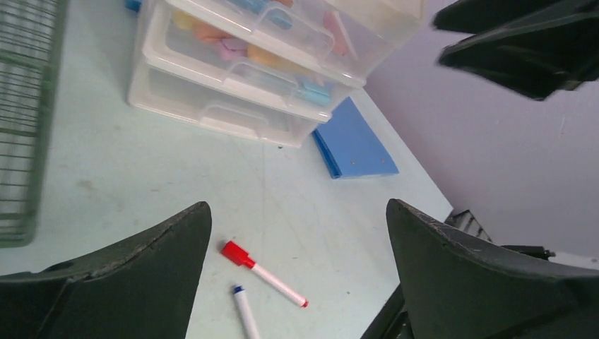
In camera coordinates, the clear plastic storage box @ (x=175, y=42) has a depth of 29.1 centimetres.
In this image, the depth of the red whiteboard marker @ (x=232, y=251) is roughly 29.4 centimetres.
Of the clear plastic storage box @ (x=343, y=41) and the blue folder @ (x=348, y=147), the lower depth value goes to the clear plastic storage box.
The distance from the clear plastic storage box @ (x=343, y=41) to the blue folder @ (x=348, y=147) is 22.3 centimetres.
